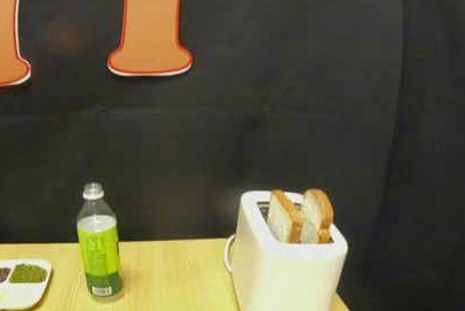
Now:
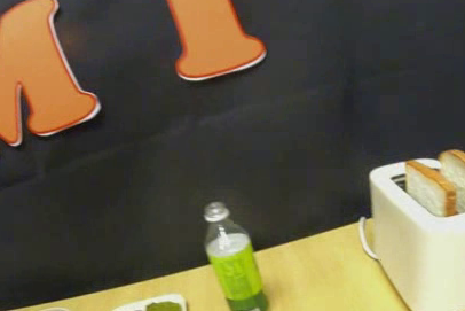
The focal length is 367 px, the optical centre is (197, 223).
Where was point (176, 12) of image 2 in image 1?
[128, 9]
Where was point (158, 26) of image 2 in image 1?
[107, 18]
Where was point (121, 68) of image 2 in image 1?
[61, 47]
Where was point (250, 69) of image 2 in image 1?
[171, 77]
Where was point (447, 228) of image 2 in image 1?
[284, 253]
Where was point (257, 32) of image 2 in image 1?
[190, 46]
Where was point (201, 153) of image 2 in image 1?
[102, 140]
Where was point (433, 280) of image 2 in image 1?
[264, 297]
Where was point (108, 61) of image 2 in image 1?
[52, 37]
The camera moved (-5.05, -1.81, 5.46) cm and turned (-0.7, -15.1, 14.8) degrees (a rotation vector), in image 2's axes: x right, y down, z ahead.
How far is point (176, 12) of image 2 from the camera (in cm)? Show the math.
Same point in image 1: (128, 9)
Lens distortion: too large to triangulate
Depth by eye ≈ 53.8 cm
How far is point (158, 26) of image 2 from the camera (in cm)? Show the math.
Same point in image 1: (107, 18)
Lens distortion: too large to triangulate
Depth by eye ≈ 55.2 cm
